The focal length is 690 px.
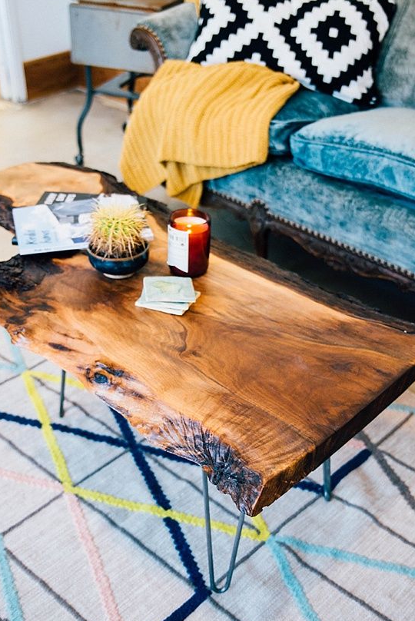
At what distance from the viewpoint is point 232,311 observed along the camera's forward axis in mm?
1348

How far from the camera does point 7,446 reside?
1.60 m

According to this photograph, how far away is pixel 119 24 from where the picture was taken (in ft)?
9.17

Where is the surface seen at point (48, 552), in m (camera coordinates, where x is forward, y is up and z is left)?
(1.36, -0.48, 0.32)

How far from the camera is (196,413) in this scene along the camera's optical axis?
1.08m

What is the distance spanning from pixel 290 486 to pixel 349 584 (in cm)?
43

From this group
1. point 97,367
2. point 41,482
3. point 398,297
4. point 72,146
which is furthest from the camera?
point 72,146

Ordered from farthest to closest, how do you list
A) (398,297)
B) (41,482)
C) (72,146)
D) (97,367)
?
1. (72,146)
2. (398,297)
3. (41,482)
4. (97,367)

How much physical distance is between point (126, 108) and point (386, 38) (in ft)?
5.41

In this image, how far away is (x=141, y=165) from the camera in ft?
8.03

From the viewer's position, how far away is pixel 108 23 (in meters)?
2.81

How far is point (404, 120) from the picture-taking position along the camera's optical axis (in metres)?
2.06

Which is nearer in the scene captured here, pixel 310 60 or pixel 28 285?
pixel 28 285

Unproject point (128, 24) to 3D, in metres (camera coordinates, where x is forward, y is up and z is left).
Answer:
(2.78, 1.14, 0.31)

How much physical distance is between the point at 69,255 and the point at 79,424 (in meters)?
0.43

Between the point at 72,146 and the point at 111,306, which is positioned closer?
the point at 111,306

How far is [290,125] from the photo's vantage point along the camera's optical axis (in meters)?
2.15

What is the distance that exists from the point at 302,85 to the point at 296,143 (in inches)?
15.7

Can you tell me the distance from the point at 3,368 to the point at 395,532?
108cm

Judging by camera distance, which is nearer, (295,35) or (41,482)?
(41,482)

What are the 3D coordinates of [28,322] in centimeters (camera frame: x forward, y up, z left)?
(129, -2, 34)

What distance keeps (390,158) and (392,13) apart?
2.58 feet

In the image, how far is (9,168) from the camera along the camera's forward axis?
1833 mm
